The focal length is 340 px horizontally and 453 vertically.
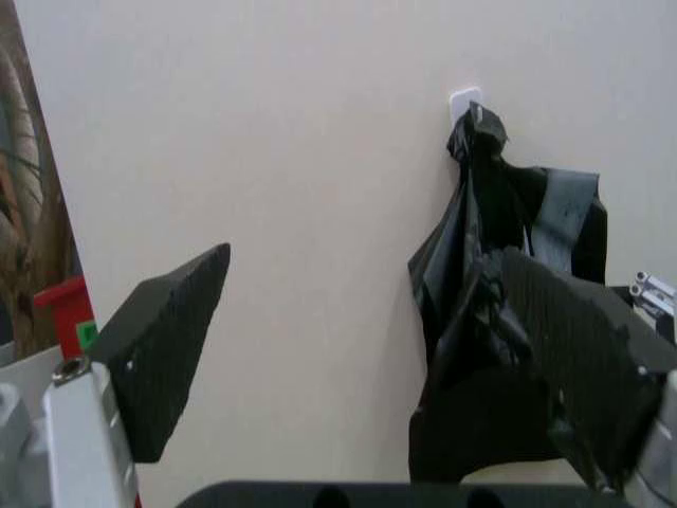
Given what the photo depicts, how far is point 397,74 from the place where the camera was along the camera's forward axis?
51.6cm

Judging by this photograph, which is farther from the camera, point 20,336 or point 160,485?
point 20,336

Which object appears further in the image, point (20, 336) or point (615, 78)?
point (20, 336)

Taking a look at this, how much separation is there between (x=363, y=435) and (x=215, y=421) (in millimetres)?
243

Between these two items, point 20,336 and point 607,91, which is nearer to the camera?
point 607,91

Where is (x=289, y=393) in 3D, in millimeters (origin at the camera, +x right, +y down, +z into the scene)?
(-76, 167, 556)

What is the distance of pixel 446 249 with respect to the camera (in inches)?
18.67

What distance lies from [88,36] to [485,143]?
1.955ft

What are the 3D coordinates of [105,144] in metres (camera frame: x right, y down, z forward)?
(-0.355, -0.128, 0.523)

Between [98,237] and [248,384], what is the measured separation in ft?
0.956

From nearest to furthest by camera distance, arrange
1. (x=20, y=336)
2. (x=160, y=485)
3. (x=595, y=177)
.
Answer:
(x=595, y=177), (x=160, y=485), (x=20, y=336)

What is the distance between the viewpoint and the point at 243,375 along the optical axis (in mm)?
553

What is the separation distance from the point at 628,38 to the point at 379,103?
384mm

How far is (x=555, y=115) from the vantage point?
1.720 feet

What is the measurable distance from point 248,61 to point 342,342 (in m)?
0.353

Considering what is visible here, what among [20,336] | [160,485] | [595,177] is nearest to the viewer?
[595,177]

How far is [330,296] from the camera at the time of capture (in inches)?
21.39

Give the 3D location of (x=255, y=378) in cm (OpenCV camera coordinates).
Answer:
(-13.0, 14.8, 55.3)

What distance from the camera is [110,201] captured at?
0.531 m

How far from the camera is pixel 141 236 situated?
534mm

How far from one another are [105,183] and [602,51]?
777 mm

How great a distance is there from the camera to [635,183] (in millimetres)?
535

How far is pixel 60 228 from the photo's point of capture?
843mm
